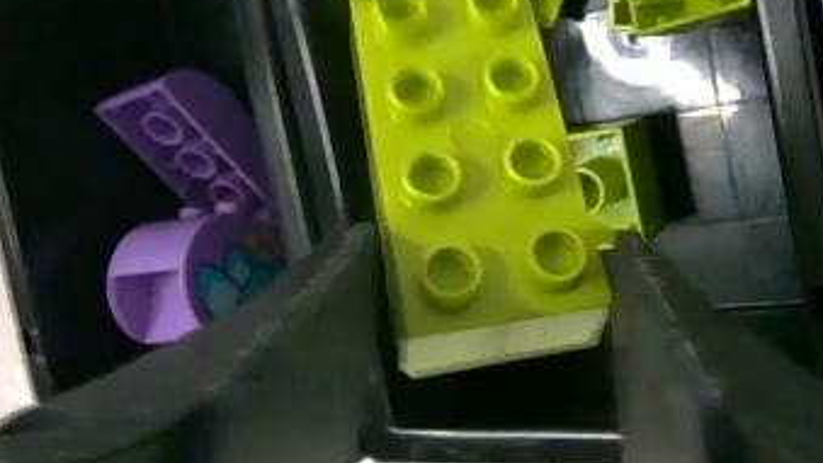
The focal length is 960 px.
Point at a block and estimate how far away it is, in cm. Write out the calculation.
Position in the image: (496, 277)
Edges: (377, 184), (569, 155)
Apparent size = sqrt((569 - 377)^2 + (184 - 155)^2) = 194 px
True size: about 3.0 cm
Depth = focal length * true size / apparent size = 960 * 3.0 / 194 = 14.8 cm
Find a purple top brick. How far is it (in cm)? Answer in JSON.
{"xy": [183, 124], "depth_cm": 30.4}
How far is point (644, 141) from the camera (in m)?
0.255
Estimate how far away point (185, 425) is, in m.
0.073
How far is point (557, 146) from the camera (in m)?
0.155
